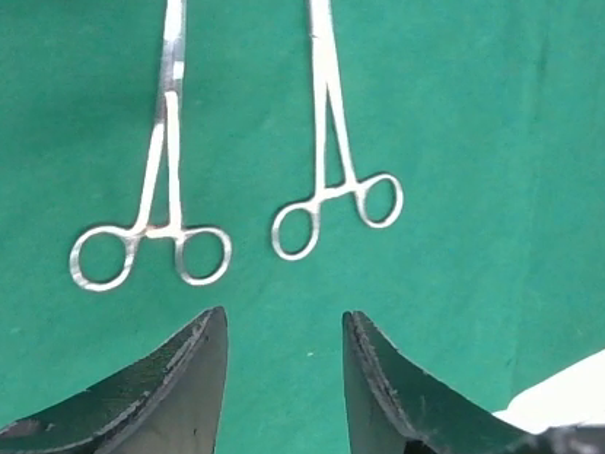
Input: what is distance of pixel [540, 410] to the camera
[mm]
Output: ~437mm
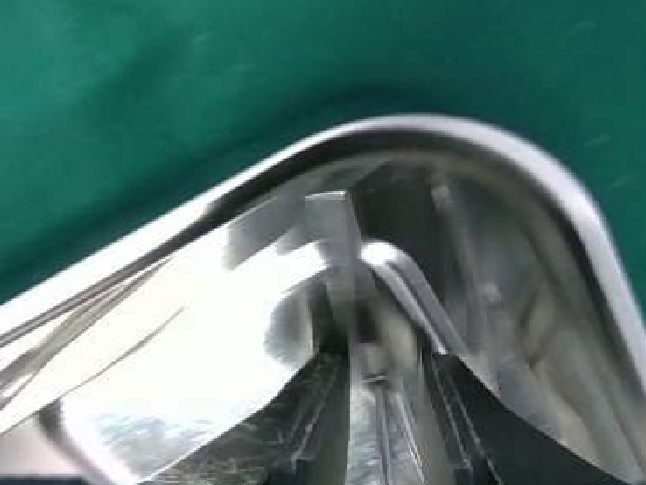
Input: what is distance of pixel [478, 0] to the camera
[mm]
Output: ~115mm
